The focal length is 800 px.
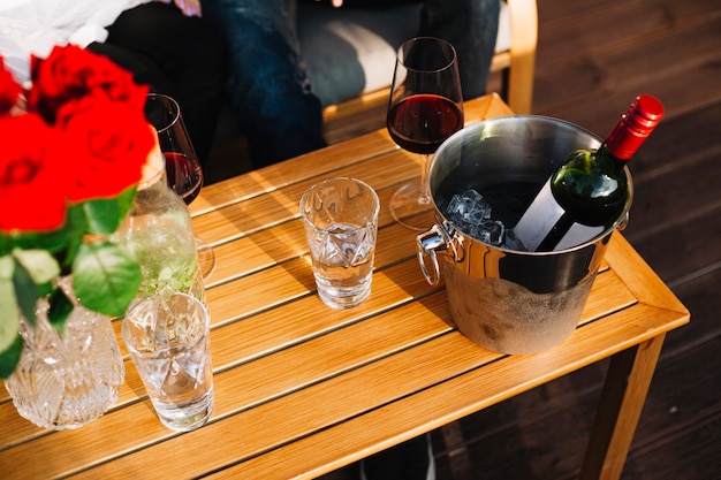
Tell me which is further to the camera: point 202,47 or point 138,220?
point 202,47

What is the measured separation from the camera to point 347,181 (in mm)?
1047

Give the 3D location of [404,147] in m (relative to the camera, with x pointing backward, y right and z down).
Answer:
(-1.08, 0.06, -0.12)

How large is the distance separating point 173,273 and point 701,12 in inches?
79.4

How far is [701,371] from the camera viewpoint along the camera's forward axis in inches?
62.6

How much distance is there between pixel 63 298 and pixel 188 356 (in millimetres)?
153

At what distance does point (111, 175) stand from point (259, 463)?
41 centimetres

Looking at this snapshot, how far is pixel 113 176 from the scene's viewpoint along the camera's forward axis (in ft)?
2.11

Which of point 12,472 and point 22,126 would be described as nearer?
point 22,126

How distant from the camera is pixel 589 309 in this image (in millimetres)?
1026

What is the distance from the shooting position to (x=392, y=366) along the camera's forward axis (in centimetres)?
98

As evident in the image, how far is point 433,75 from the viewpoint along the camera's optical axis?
103 cm

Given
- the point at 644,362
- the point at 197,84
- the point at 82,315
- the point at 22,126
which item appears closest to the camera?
the point at 22,126

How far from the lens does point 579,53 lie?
7.55 ft

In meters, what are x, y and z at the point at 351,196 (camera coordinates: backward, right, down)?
(-1.06, -0.01, -0.06)

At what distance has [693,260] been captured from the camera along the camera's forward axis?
1.78 metres

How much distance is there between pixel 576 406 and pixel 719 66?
3.93ft

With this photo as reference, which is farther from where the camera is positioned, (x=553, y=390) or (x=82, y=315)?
(x=553, y=390)

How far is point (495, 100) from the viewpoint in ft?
4.35

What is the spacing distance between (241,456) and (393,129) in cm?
46

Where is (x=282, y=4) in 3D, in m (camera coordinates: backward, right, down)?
(-1.66, -0.16, -0.49)

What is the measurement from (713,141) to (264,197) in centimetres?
135

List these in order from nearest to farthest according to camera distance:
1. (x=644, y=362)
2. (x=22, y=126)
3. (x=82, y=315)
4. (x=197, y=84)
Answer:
(x=22, y=126), (x=82, y=315), (x=644, y=362), (x=197, y=84)
